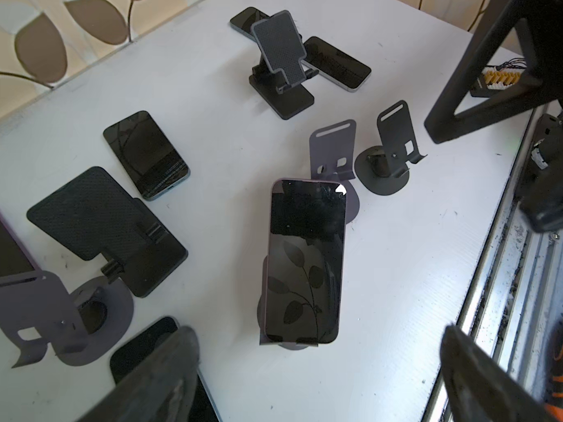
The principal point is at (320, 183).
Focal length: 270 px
Give me the position of the phone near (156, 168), taking the gripper's closed fingertip point as the reference, in inches along the camera axes (x right, y down, z forward).
Answer: (-9.4, -2.8, 11.9)
